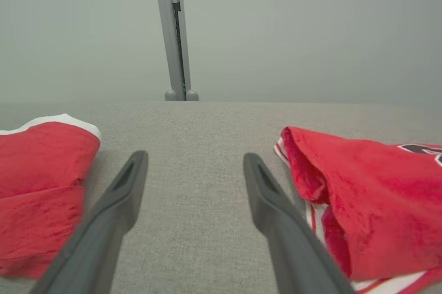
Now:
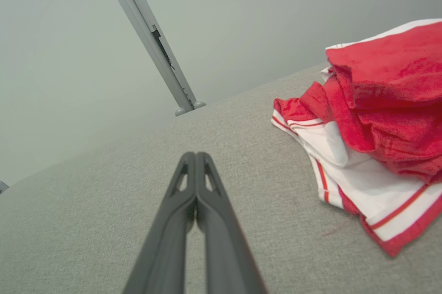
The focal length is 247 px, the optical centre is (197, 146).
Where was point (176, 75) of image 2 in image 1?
[181, 56]
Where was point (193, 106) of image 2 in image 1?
[185, 94]
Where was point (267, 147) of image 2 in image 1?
hidden
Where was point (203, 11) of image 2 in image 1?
[232, 4]
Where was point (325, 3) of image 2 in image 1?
[345, 45]
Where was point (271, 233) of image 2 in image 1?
[252, 265]
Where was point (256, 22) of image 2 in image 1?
[278, 36]
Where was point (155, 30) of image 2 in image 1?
[177, 2]
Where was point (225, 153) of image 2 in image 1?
[220, 163]
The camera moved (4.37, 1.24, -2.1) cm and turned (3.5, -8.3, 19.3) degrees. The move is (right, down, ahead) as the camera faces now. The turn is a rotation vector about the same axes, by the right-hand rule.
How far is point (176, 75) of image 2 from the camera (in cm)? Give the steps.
Same point in image 1: (181, 56)
Lens distortion: small
Corrected for the turn = (181, 56) rotated by (-3.5, 8.3, -19.3) degrees = (190, 77)
Parallax in x = 190 - 176 = 14 px
Pixels from centre = 190 - 197 = -7 px
Depth = (focal length * move right - pixels from centre * move ahead) / parallax = (247 * 4.37 - (-7) * (-2.1)) / 14 = (1079.39 - 14.7) / 14 = 1064.69 / 14 = 76.0 cm
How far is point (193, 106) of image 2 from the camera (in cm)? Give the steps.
Same point in image 1: (185, 94)
Lens distortion: small
Corrected for the turn = (185, 94) rotated by (-3.5, 8.3, -19.3) degrees = (206, 110)
Parallax in x = 206 - 193 = 13 px
Pixels from centre = 206 - 197 = 9 px
Depth = (focal length * move right - pixels from centre * move ahead) / parallax = (247 * 4.37 - 9 * (-2.1)) / 13 = (1079.39 - (-18.9)) / 13 = 1098.29 / 13 = 84.5 cm
